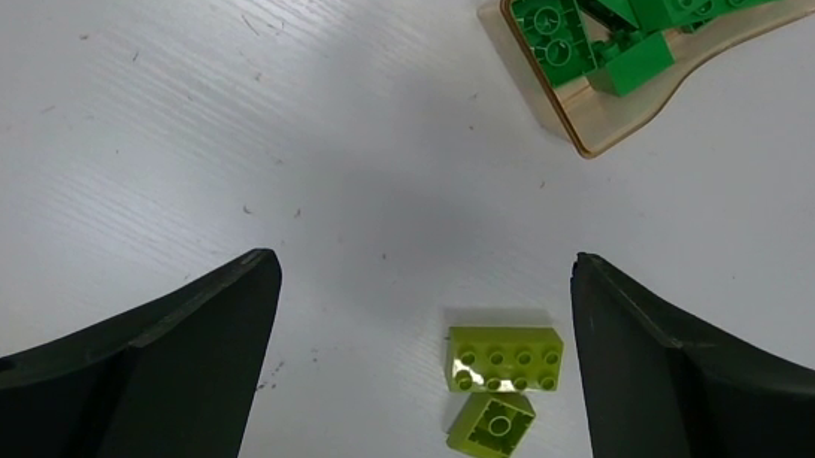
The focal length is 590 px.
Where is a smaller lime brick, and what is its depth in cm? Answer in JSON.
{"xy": [493, 422], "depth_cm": 34.0}
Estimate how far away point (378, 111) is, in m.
0.300
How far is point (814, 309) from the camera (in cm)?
37.2
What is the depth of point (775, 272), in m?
0.360
